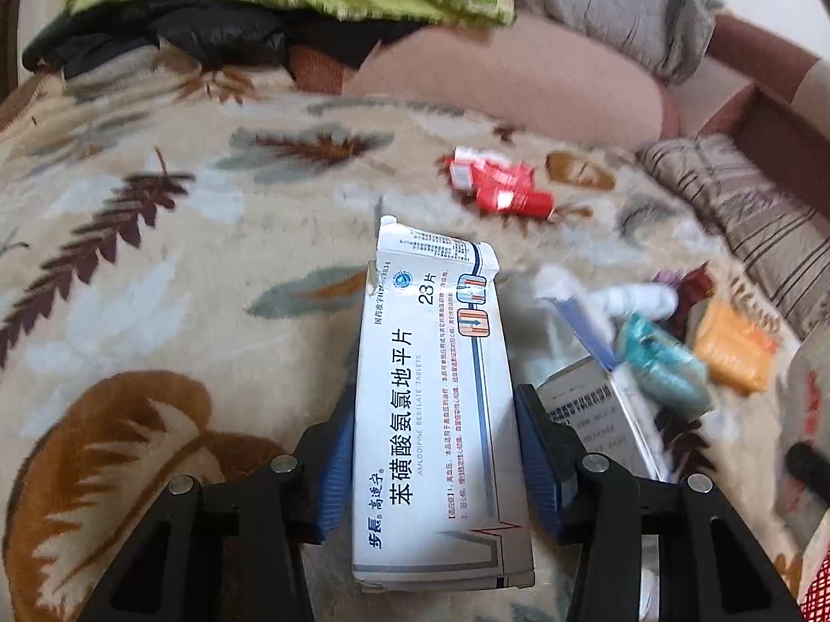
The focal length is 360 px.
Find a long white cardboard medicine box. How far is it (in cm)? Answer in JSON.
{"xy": [437, 409], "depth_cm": 10.7}
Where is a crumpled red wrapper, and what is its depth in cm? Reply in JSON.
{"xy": [502, 187], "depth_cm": 28.3}
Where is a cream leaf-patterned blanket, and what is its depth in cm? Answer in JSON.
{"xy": [147, 273], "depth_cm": 14.8}
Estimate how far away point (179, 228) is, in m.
0.175
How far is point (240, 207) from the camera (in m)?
0.204
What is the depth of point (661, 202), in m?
0.469
